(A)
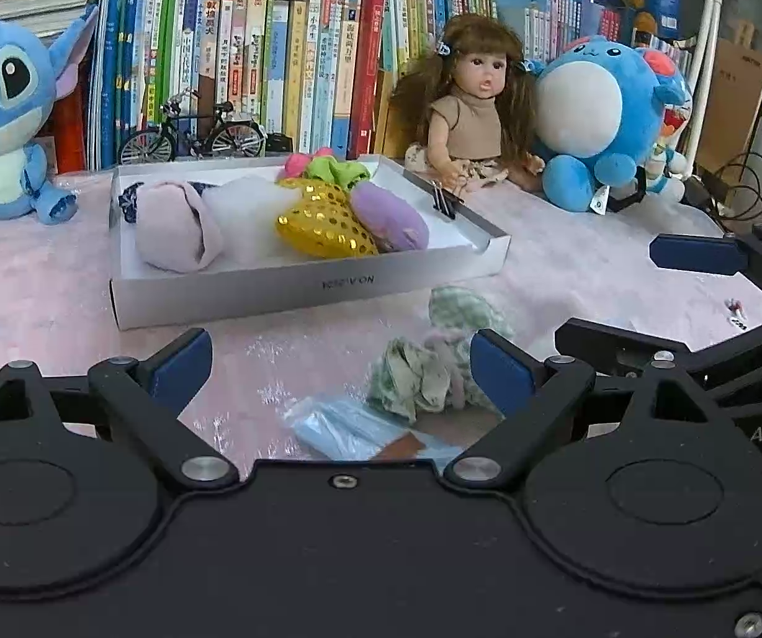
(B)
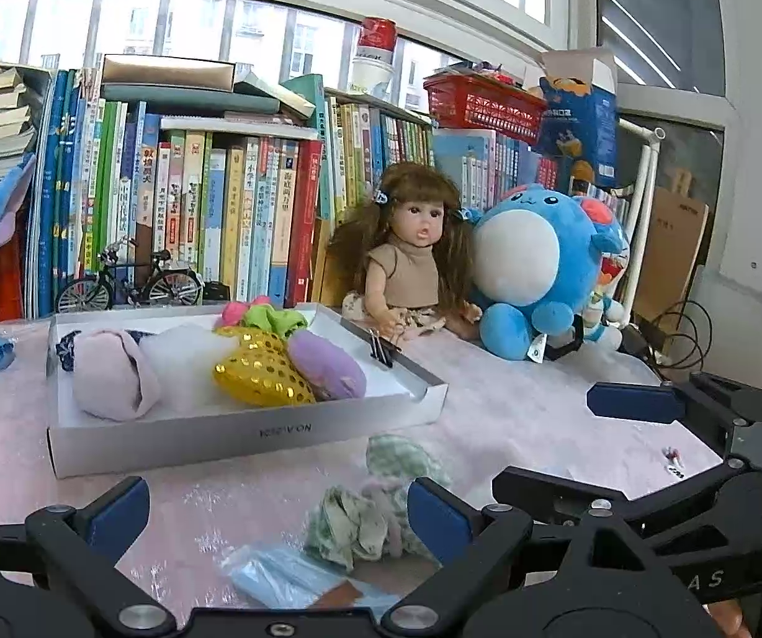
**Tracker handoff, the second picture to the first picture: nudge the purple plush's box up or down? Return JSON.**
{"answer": "up"}

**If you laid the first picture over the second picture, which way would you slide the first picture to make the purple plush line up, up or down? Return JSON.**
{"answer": "down"}

